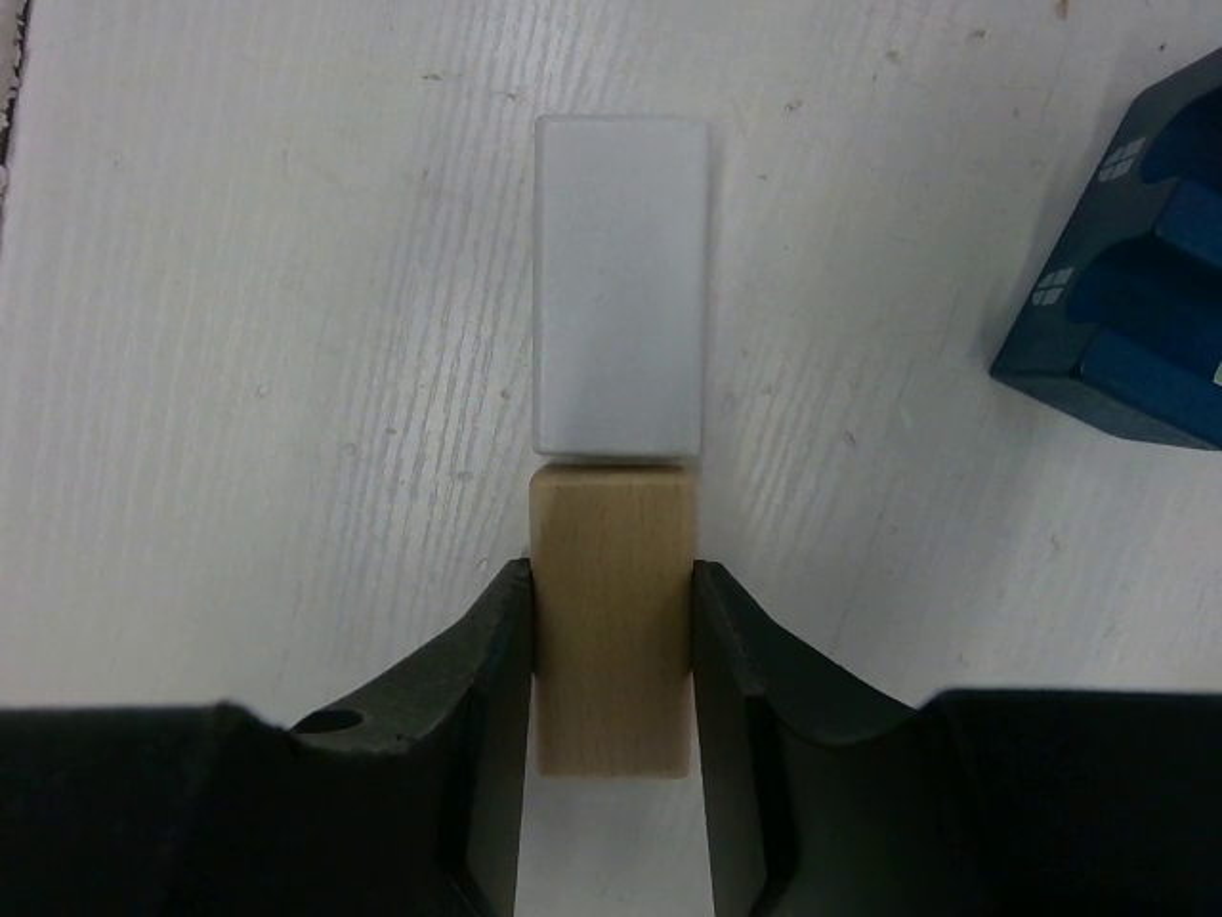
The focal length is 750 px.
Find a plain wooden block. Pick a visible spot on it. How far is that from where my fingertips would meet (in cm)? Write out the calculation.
Where the fingertips would meet: at (619, 561), depth: about 14.9 cm
Plain wooden block: at (613, 530), depth: about 13.0 cm
Ahead = object depth - fingertip depth = 13.0 - 14.9 = -1.9 cm
Right of the fingertips: about -0.1 cm
Down from the fingertips: about -0.8 cm
Distance = sqrt(ahead^2 + right^2 + down^2) = sqrt((-1.9)^2 + (-0.1)^2 + (-0.8)^2) = 2.1 cm
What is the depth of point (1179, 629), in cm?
14.7
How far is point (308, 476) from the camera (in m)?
0.15
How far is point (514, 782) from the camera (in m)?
0.10
